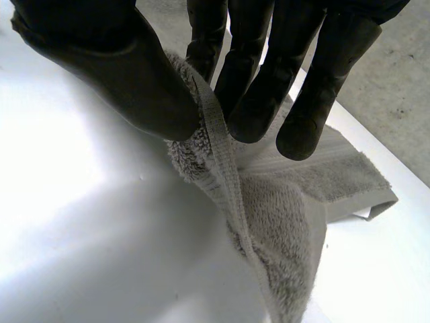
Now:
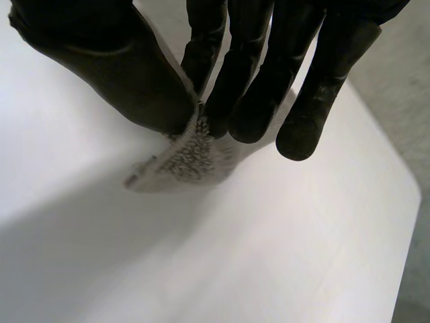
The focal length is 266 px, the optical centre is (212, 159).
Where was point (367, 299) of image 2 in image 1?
out of view
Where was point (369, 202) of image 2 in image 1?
out of view
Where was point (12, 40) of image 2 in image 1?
[107, 181]
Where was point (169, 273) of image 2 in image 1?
out of view
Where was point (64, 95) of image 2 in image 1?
[166, 246]
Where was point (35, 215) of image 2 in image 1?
out of view
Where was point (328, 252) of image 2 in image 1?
out of view
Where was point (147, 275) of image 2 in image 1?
out of view
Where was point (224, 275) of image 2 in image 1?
out of view
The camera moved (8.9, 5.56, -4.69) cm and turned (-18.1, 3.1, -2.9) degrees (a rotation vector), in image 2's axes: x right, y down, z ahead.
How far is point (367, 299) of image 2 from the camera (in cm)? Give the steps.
In image 1: out of view, so can't triangulate
Estimated depth ≈ 36.1 cm
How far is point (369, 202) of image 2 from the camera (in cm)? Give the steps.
In image 1: out of view, so can't triangulate
Estimated depth ≈ 46.3 cm
